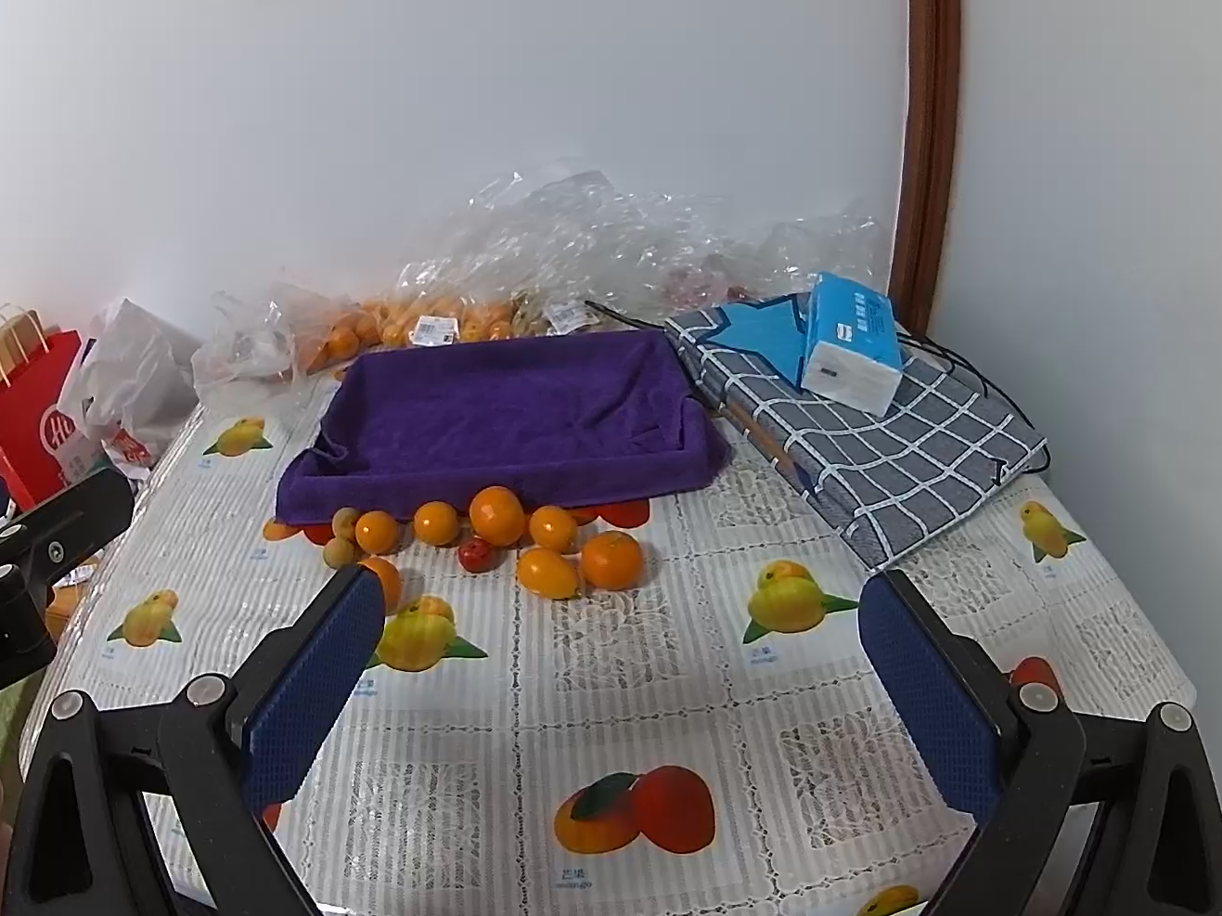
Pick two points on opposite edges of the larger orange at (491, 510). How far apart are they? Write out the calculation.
Physical span ≈ 4.2 cm
Edge pixels: (476, 495), (519, 537)
Span in the image = √((519 − 476)² + (537 − 495)²) = 60 px
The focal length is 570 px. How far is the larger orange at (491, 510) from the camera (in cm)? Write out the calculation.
Depth = focal length × physical span ÷ span in the image = 570 × 4.2 ÷ 60 = 39.9 cm
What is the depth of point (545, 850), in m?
0.22
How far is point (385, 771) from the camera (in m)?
0.25
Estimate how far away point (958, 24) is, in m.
0.52
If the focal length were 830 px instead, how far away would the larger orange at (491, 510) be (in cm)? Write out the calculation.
Depth = focal length × physical span ÷ span in the image = 830 × 4.2 ÷ 60 = 58.1 cm
